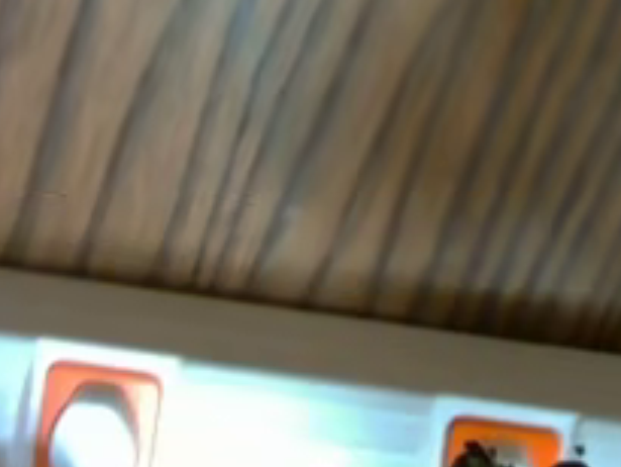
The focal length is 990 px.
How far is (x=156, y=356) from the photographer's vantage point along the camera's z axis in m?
0.14

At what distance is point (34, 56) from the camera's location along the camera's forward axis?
147 mm

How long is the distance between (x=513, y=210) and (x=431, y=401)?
0.03 metres

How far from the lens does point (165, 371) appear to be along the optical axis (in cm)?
14.2

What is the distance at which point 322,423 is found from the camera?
0.452 feet

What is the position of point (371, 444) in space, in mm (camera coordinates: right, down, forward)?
(9, 28, 137)

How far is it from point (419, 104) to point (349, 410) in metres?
0.04

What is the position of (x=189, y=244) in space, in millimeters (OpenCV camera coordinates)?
(-17, 1, 155)

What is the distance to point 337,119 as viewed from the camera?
0.464 feet

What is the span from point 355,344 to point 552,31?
0.173 ft

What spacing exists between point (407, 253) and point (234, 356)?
0.03 m

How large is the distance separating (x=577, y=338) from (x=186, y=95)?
0.222ft

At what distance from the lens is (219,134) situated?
0.15 meters

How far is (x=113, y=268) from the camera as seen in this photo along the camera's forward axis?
15.9 centimetres

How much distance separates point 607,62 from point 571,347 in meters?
0.04

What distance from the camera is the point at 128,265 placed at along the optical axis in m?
0.16

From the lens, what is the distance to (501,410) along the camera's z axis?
134mm

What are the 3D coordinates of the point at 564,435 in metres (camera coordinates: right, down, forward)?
(0.035, 0.027, 0.132)
